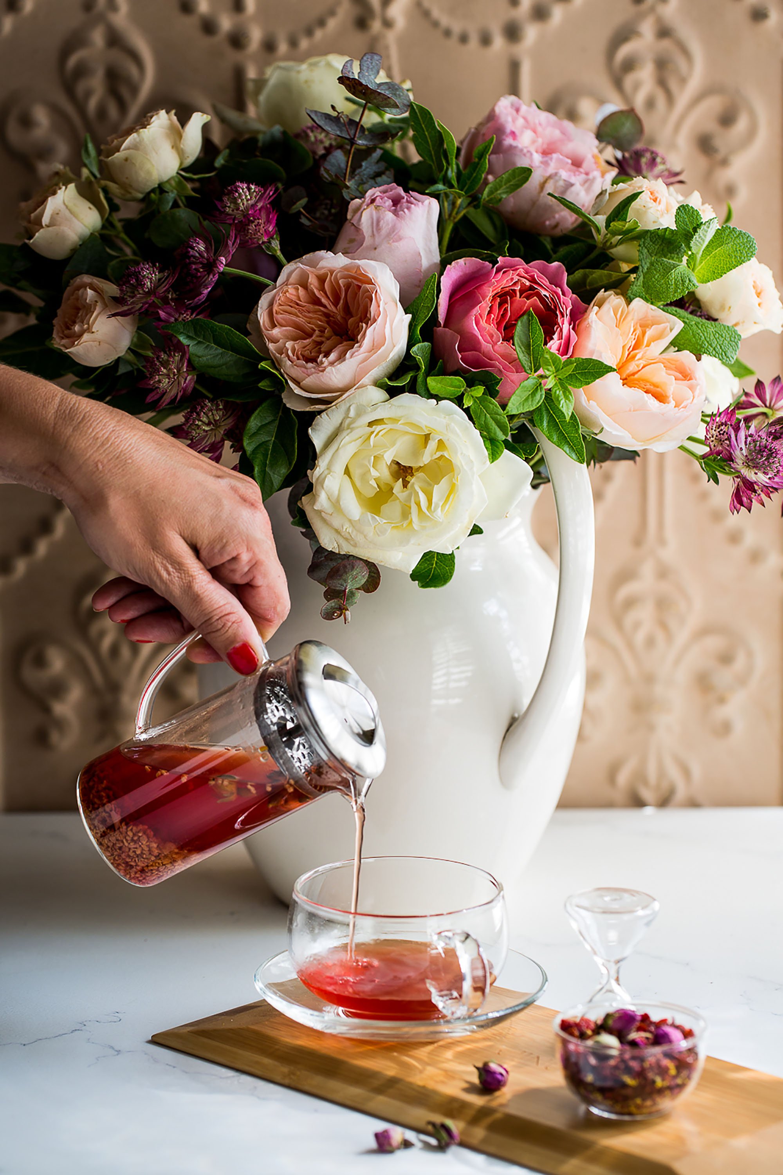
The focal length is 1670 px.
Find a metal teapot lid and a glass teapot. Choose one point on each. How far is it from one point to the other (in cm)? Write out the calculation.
Metal teapot lid: at (337, 709), depth ≈ 80.4 cm
Glass teapot: at (231, 763), depth ≈ 81.9 cm
Difference in the image plane ≈ 5.9 cm
Depth difference = 81.9 - 80.4 = 1.5 cm
Straight-line distance = sqrt(difference in the image plane^2 + depth difference^2) = sqrt(5.9^2 + 1.5^2) = 6.1 cm
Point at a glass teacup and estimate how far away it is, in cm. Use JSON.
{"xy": [399, 937], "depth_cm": 79.6}
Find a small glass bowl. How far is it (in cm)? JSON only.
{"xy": [632, 1065], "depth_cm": 71.9}
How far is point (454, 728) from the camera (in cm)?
93.4
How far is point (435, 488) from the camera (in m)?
0.85
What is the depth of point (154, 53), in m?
1.22
